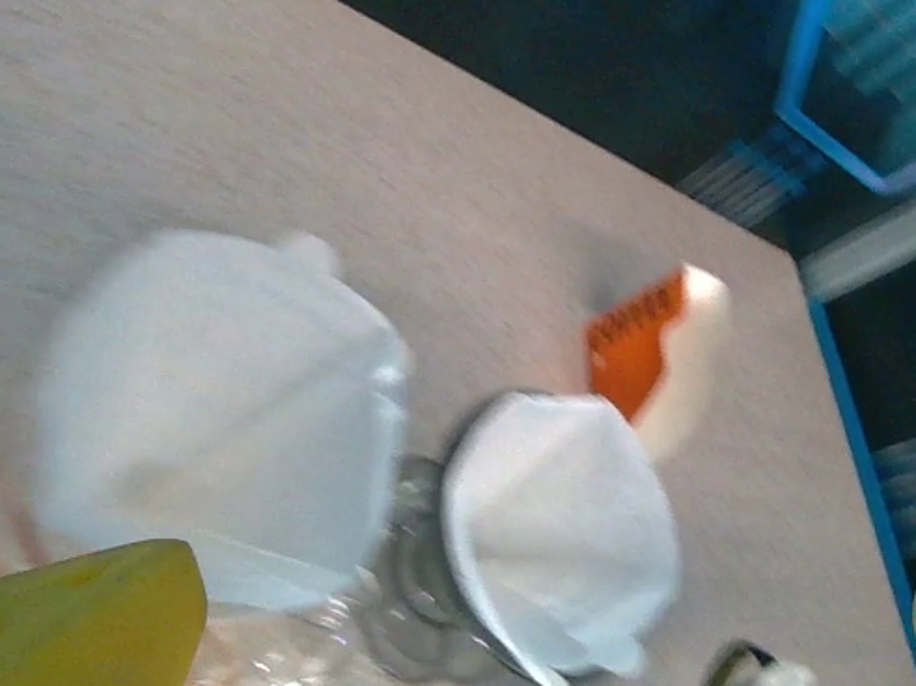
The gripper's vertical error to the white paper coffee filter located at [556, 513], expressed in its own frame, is 133 millimetres down.
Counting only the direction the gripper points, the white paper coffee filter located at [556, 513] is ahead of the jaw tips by 160 millimetres.
